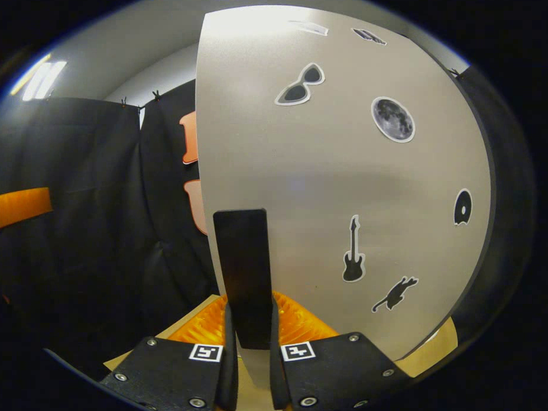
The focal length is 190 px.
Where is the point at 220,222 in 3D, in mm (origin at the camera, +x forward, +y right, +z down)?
(111, -33, 12)

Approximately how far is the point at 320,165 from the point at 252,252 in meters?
0.081

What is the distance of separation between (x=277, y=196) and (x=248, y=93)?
97 mm

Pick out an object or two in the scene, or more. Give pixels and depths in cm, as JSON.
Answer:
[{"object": "beige cabinet door", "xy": [343, 169], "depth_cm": 12.7}]

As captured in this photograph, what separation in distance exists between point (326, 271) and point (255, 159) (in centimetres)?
11.5

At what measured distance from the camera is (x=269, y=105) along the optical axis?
0.414 feet

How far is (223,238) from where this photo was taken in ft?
0.367

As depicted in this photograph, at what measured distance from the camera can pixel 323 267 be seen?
0.143 m

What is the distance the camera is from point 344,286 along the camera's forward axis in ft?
0.477

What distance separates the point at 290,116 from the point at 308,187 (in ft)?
0.201

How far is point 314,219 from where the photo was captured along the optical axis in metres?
0.136

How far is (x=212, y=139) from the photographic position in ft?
0.450

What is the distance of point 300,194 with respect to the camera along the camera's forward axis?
0.134 m

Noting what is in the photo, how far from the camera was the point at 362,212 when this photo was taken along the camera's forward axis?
0.428 feet

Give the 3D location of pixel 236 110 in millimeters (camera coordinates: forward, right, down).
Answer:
(131, -27, -86)
